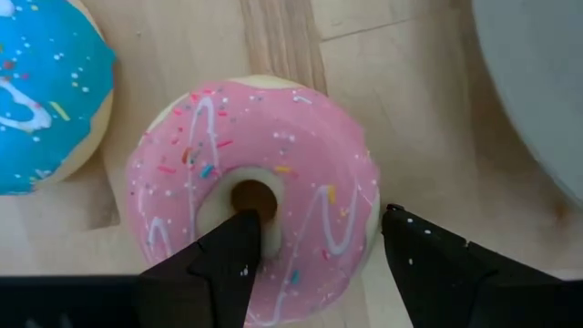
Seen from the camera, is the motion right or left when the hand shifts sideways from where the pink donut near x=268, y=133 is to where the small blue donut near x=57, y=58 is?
Left
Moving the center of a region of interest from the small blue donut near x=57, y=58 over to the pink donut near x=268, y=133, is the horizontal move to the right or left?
Right
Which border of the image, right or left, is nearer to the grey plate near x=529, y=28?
Right
